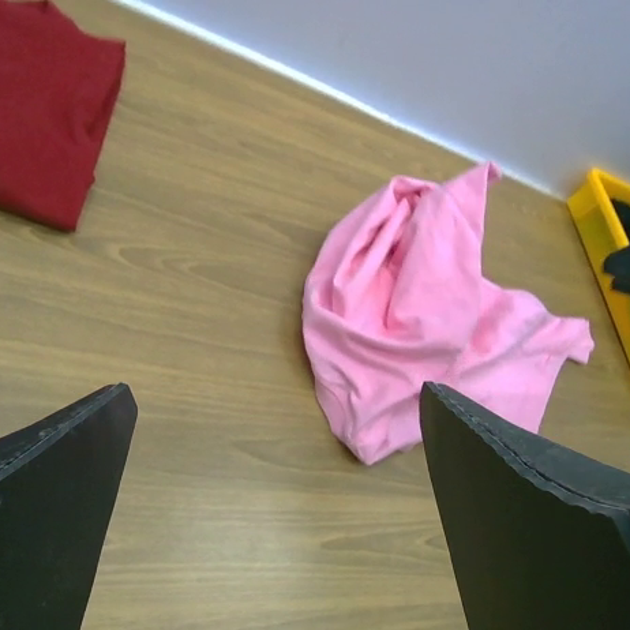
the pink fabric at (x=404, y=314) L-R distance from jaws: 93mm right
